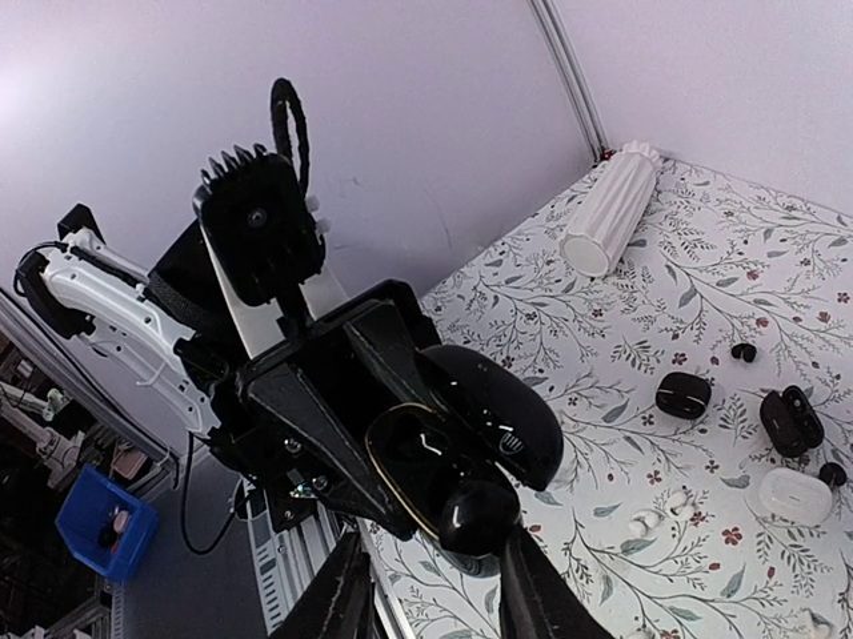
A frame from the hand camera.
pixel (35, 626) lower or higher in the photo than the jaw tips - lower
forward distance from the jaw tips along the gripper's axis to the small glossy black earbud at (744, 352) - 26.5 cm
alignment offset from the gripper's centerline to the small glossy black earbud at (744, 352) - 31.7 cm to the right, then 10.6 cm down
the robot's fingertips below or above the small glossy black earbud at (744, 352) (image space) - below
